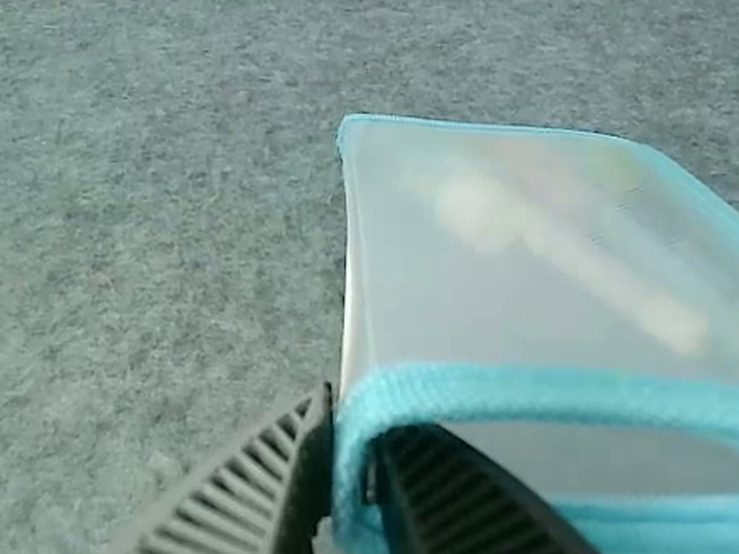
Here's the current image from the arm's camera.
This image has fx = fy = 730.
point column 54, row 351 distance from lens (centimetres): 24.2
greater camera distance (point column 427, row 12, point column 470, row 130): point column 427, row 12
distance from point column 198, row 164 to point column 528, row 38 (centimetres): 16.2
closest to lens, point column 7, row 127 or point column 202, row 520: point column 202, row 520
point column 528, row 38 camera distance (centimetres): 33.9
